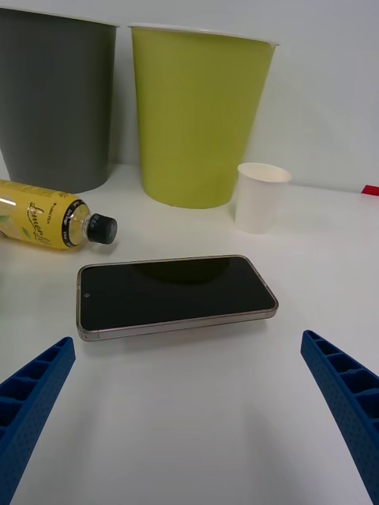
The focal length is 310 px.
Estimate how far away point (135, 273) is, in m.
0.274
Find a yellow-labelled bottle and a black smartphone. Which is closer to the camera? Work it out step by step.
Yellow-labelled bottle: at (31, 215), depth ≈ 32.1 cm
Black smartphone: at (110, 301), depth ≈ 24.2 cm
Depths: 24.2 < 32.1
Closer: black smartphone
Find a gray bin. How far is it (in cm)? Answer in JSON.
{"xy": [55, 90], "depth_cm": 39.3}
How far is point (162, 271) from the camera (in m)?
0.281
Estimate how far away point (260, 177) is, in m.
0.438
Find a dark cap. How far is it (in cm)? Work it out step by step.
Location: (99, 229)
Edges: (88, 225), (115, 233)
Apparent size = √((115 - 88)² + (233 - 225)²) = 28 px
Real size ≈ 3.0 cm
Distance from the camera = focal length · real size / apparent size = 310 · 3.0 / 28 = 33.2 cm
